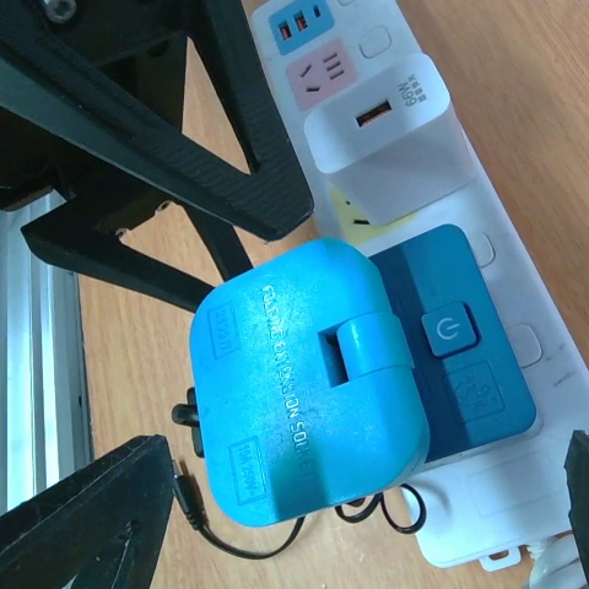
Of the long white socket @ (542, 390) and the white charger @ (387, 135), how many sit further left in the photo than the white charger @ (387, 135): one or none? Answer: none
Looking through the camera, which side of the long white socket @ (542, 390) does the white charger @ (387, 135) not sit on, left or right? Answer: right
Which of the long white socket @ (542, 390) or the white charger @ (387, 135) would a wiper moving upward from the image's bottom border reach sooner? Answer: the long white socket
